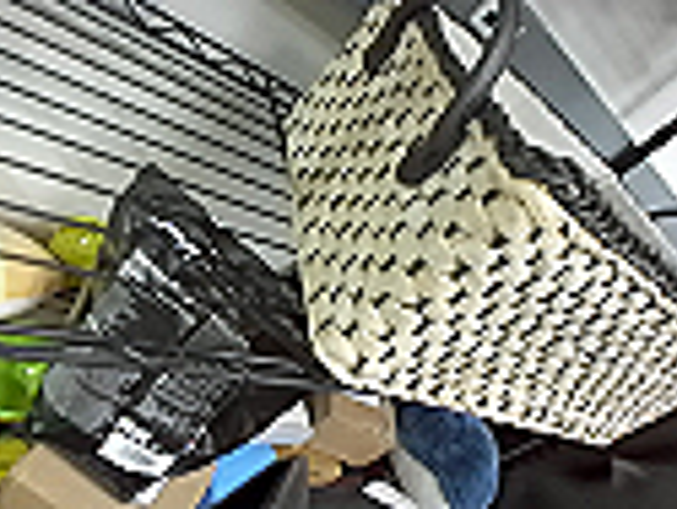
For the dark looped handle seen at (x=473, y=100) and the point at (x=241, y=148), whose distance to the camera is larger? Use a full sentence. Between the point at (x=241, y=148) and the dark looped handle seen at (x=473, y=100), the one that lies farther from the camera is the point at (x=241, y=148).
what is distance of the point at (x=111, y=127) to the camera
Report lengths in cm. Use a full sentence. In this image, the depth of the point at (x=111, y=127) is roughly 54.5 cm.
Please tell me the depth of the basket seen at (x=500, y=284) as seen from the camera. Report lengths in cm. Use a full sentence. The range from the camera to the basket seen at (x=500, y=284) is 24.8 cm.
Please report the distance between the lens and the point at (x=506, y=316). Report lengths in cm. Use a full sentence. The point at (x=506, y=316) appears at a camera distance of 27.1 cm.
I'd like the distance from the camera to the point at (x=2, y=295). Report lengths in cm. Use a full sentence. Looking through the camera, the point at (x=2, y=295) is about 54.2 cm away.
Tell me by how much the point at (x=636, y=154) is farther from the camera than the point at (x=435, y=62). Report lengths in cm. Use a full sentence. The distance from the camera to the point at (x=636, y=154) exceeds that to the point at (x=435, y=62) by 43.6 cm.
